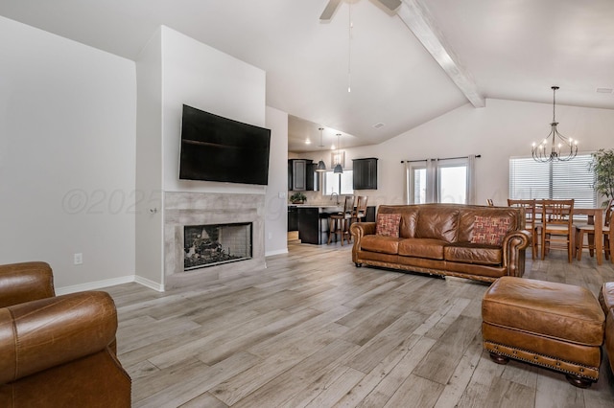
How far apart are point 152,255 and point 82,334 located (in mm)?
2932

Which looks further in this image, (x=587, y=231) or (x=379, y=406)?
(x=587, y=231)

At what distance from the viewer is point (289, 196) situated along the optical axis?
10727mm

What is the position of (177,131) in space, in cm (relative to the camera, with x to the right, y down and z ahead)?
(-153, -85, 371)

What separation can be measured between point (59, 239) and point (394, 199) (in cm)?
754

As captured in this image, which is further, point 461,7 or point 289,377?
point 461,7

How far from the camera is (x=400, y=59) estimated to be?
17.1 ft

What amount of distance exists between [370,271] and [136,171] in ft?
11.3

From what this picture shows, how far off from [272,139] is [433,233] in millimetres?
3158

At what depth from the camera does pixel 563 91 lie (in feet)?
18.8

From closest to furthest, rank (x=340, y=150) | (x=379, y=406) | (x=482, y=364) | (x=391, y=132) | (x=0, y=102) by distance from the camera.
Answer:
(x=379, y=406)
(x=482, y=364)
(x=0, y=102)
(x=391, y=132)
(x=340, y=150)

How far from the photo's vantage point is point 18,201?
3.13 meters

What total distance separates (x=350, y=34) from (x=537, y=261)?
4.79 metres

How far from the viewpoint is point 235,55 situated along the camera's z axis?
4.25m

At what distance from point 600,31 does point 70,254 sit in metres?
6.31

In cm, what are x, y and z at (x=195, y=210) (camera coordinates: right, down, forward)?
(-138, 8, 389)

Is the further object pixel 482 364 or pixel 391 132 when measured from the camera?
pixel 391 132

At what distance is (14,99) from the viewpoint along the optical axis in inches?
122

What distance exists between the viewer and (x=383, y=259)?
4.60m

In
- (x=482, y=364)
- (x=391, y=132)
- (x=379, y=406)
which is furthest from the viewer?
(x=391, y=132)

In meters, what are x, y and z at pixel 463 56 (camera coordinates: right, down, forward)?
(2.57, -2.41, 5.17)

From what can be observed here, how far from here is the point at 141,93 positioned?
155 inches

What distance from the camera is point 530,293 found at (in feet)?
6.67
